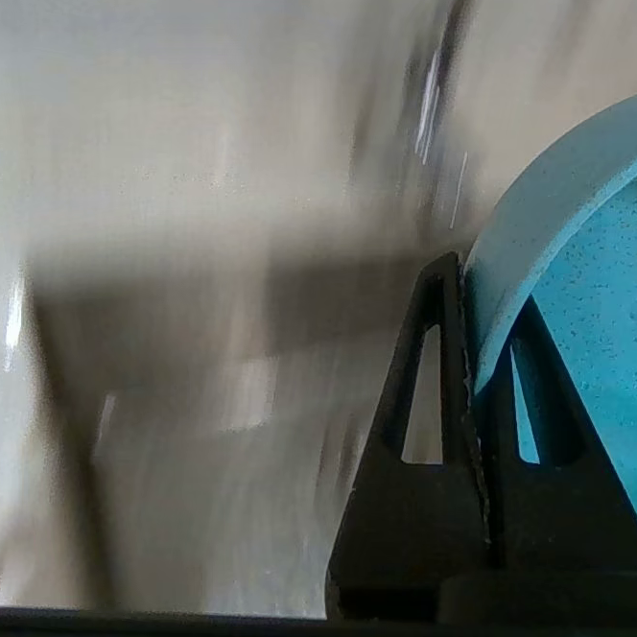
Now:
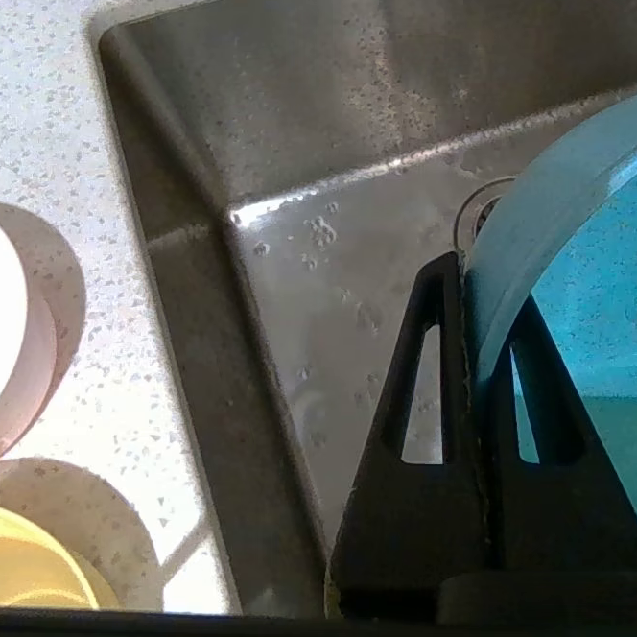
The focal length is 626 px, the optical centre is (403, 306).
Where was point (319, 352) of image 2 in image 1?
[203, 587]
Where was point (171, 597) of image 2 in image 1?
out of view
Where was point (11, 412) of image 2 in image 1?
out of view
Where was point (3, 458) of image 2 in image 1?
out of view
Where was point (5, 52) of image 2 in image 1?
out of view
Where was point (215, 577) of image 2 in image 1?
out of view
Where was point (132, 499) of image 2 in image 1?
out of view
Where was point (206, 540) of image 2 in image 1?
out of view
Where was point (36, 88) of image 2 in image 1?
out of view
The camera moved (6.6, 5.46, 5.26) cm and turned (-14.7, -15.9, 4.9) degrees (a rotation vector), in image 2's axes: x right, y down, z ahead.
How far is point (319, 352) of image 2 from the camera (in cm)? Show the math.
In image 1: (203, 587)
Lens distortion: small
With the camera's turn undone = (203, 587) rotated by (14.7, 15.9, -4.9) degrees = (407, 409)
Shift in x = 407 - 319 = 88 px
Pixels from centre = 407 - 403 = 4 px
Depth = (focal length * move right - pixels from centre * move ahead) / shift = (626 * 6.6 - 4 * 5.26) / 88 = (4131.6 - 21.04) / 88 = 4110.56 / 88 = 46.7 cm
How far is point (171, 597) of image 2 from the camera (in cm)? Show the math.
In image 1: out of view, so can't triangulate
Estimated depth: about 23.7 cm
